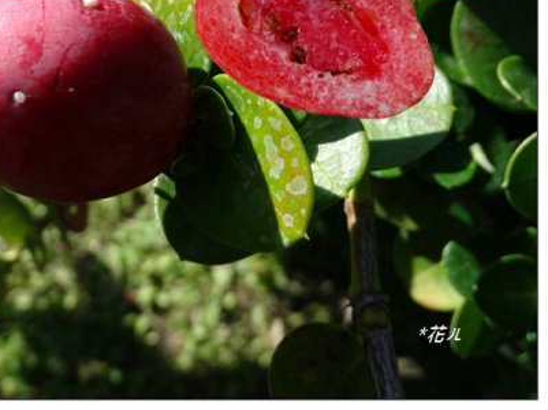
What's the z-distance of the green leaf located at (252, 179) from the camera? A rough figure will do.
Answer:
0.22 m from the camera.
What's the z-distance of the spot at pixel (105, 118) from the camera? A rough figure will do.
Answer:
0.21 m from the camera.
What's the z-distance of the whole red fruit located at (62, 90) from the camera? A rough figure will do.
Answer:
0.21 m from the camera.
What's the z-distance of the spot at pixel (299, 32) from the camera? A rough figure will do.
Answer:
0.23 m from the camera.
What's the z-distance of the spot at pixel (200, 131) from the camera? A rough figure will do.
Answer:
0.23 m from the camera.
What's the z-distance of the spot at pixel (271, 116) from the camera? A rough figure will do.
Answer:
0.21 m from the camera.
